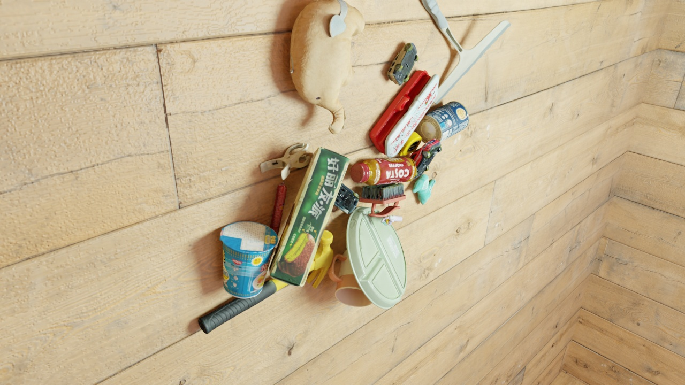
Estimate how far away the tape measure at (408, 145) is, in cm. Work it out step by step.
Edge pixels: (416, 132), (399, 156)
Physical span ≈ 6.7 cm
Span in the image = √((416 − 399)² + (156 − 132)²) = 29 px
Focal length ≈ 490 px
Distance from the camera = focal length × physical span / span in the image = 490 × 6.7 / 29 = 113.2 cm
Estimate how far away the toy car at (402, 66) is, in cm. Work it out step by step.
Edge pixels: (413, 43), (394, 83)
Physical span ≈ 9.0 cm
Span in the image = √((413 − 394)² + (83 − 43)²) = 44 px
Distance from the camera = focal length × physical span / span in the image = 490 × 9.0 / 44 = 100.2 cm
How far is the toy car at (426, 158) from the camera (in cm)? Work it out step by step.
Edge pixels: (438, 140), (413, 179)
Physical span ≈ 10.7 cm
Span in the image = √((438 − 413)² + (179 − 140)²) = 46 px
Distance from the camera = focal length × physical span / span in the image = 490 × 10.7 / 46 = 114.0 cm
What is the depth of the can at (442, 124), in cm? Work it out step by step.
Edge pixels: (418, 134), (465, 108)
Physical span ≈ 12.6 cm
Span in the image = √((465 − 418)² + (134 − 108)²) = 54 px
Distance from the camera = focal length × physical span / span in the image = 490 × 12.6 / 54 = 114.3 cm
